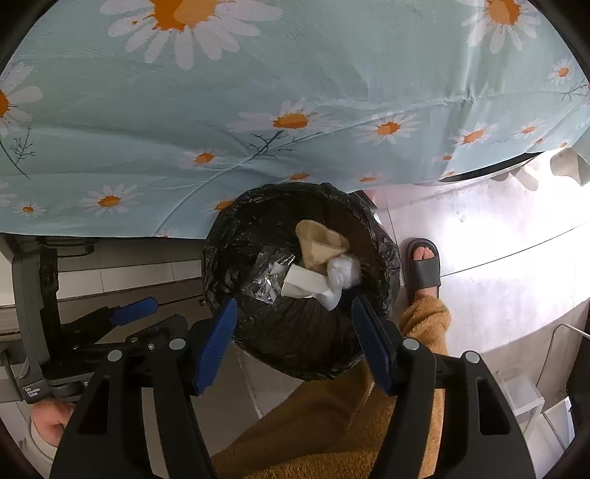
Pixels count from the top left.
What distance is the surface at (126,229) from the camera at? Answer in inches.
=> 8.5 inches from the camera.
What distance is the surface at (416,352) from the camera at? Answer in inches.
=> 2.6 inches from the camera.
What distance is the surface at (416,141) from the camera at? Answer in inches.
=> 6.4 inches from the camera.
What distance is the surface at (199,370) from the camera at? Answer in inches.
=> 2.6 inches from the camera.
